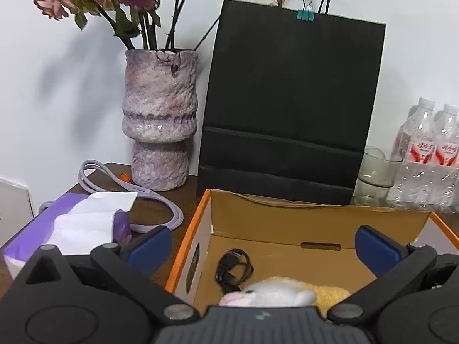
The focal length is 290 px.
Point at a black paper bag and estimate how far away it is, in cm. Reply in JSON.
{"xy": [288, 106], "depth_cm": 43.1}
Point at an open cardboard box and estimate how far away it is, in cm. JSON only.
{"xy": [196, 226], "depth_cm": 29.1}
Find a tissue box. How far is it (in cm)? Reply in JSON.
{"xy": [72, 226], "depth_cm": 23.5}
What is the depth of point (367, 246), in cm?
12.5
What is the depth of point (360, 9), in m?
0.468
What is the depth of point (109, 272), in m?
0.072
